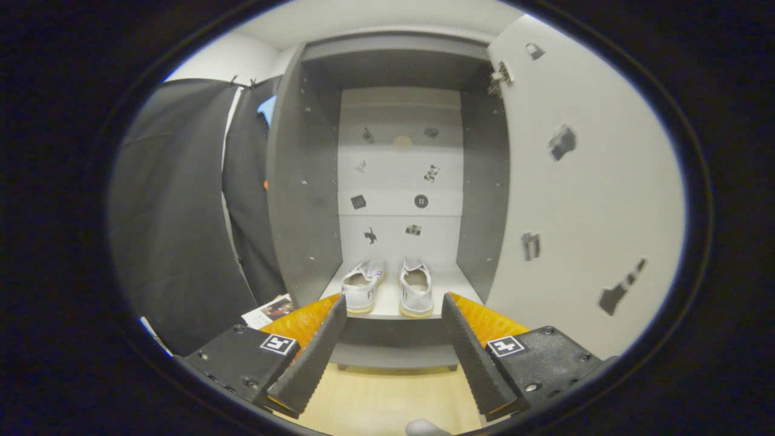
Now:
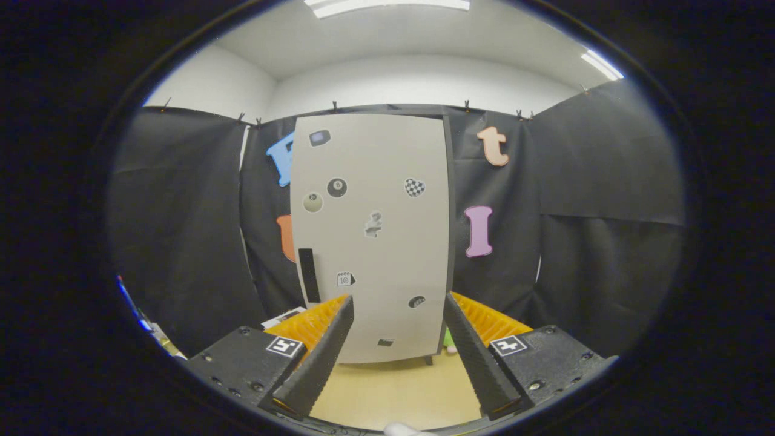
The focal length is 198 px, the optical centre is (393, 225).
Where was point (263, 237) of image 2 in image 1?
[249, 208]
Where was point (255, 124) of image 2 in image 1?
[248, 85]
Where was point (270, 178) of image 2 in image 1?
[261, 139]
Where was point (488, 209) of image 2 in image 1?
hidden
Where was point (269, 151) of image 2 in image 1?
[260, 108]
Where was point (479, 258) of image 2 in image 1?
hidden
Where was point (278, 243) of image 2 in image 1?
[265, 213]
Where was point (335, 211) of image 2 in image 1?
moved
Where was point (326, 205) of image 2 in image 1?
moved
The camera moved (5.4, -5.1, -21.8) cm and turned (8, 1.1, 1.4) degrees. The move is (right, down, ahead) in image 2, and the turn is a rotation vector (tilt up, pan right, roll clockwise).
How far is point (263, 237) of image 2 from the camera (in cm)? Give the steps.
Match in image 1: (249, 208)
Lens distortion: too large to triangulate
Depth ~ 94.9 cm
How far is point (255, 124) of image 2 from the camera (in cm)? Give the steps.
Match in image 1: (248, 85)
Lens distortion: too large to triangulate
Depth ~ 90.2 cm
